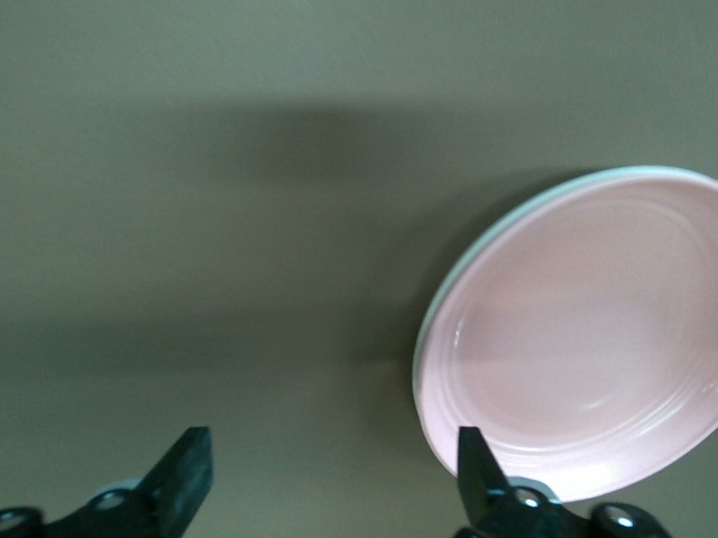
more distant: the spot at (159, 135) or the spot at (119, 365): The spot at (119, 365)
the spot at (660, 432) depth (from camera): 10.6 inches
the spot at (397, 266) or the spot at (99, 173) farther away: The spot at (397, 266)
depth of the spot at (620, 150): 8.1 inches
distance camera to the spot at (348, 262): 8.3 inches
